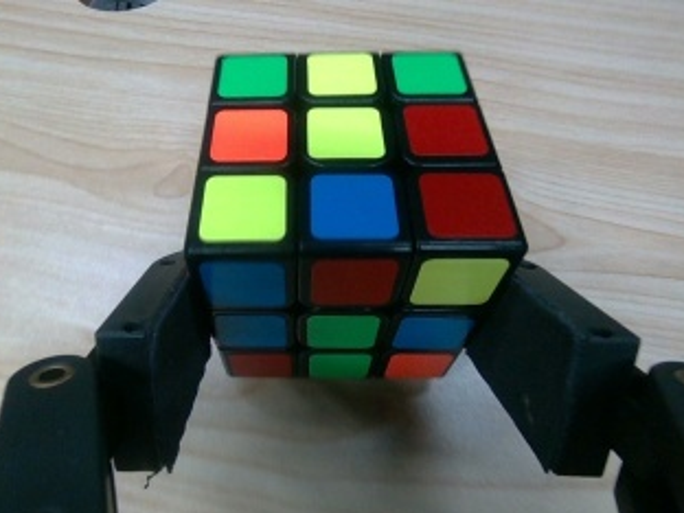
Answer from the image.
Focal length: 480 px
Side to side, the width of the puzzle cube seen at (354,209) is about 5 cm.
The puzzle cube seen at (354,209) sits 7 cm from the camera.
